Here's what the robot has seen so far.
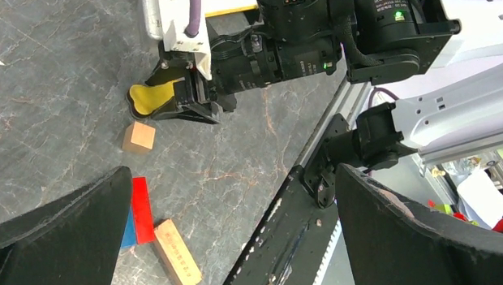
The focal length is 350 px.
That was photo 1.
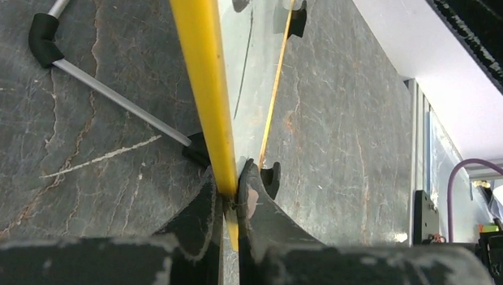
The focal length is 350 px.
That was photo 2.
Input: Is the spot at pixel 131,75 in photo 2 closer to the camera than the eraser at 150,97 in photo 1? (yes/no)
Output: Yes.
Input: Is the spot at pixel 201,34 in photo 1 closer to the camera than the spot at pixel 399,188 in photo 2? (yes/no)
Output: Yes.
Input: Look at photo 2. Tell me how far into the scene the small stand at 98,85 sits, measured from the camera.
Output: 18.0 cm.
